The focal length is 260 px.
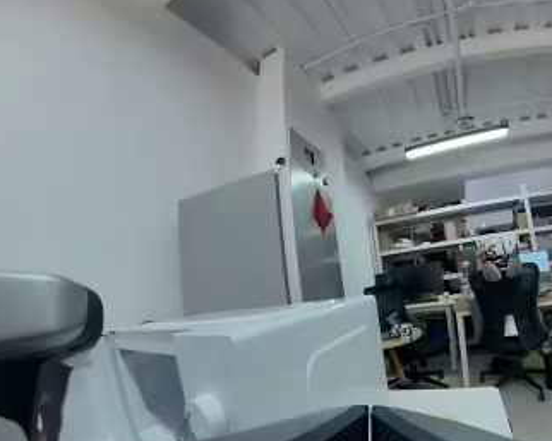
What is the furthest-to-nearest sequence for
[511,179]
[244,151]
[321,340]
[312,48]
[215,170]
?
[511,179] → [312,48] → [244,151] → [215,170] → [321,340]

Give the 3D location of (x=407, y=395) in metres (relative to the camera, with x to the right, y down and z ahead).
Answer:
(0.274, 0.392, 0.439)

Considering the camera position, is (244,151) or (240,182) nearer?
(240,182)

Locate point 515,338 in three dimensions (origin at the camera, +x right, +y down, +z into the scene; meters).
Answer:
(1.584, 0.752, 1.112)

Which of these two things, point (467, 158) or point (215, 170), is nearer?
point (215, 170)

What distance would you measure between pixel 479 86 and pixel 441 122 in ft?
2.35

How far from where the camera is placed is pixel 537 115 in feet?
7.05

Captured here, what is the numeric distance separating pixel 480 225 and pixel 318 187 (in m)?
3.19

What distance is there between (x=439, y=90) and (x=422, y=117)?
500 millimetres

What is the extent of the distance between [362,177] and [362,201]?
42.9cm

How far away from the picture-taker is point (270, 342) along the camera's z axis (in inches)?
8.07

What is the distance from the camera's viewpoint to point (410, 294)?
2.55 m

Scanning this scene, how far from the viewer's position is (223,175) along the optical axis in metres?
1.59

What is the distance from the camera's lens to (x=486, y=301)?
51.54 inches

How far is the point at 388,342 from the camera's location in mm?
1185

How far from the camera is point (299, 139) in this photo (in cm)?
187.7

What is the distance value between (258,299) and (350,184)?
252.0 centimetres

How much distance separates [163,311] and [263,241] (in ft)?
1.82

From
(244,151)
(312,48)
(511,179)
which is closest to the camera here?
(244,151)

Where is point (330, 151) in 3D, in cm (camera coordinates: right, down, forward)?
(44.1, -60.4, 226.9)

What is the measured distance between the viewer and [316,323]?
0.25 metres

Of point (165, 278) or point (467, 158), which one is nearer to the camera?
point (165, 278)

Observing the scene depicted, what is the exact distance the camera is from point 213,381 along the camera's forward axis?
18.8cm
